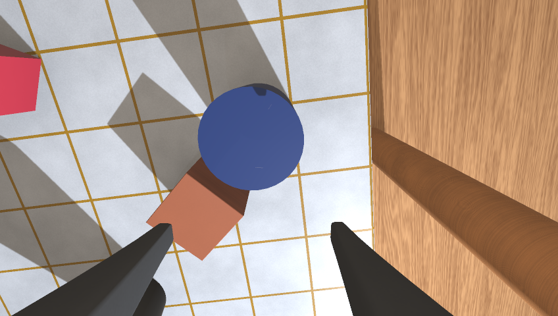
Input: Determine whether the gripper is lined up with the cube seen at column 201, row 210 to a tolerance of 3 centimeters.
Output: Nope
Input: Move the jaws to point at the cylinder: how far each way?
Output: Left 0.2 centimeters, up 3.0 centimeters
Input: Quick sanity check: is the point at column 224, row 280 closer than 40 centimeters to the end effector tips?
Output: Yep
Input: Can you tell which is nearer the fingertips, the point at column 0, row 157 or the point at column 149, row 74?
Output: The point at column 149, row 74
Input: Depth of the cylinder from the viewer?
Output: 13.4 centimeters
